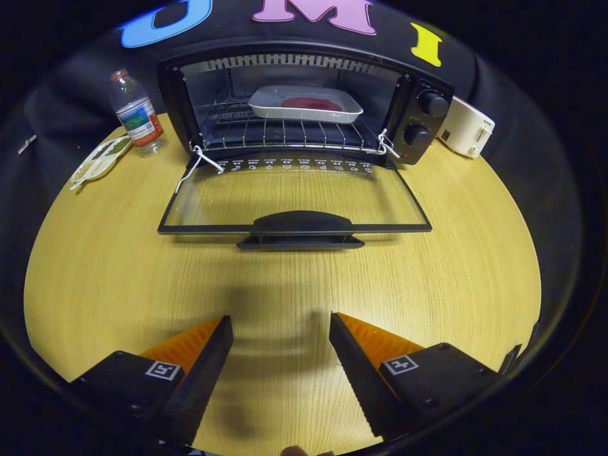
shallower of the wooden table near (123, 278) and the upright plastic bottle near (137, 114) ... The wooden table.
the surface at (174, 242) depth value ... 19 cm.
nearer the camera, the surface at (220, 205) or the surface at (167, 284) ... The surface at (167, 284).
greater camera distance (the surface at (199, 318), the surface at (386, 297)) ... The surface at (386, 297).
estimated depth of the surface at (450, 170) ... 32 cm.
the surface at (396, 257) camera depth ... 21 cm.
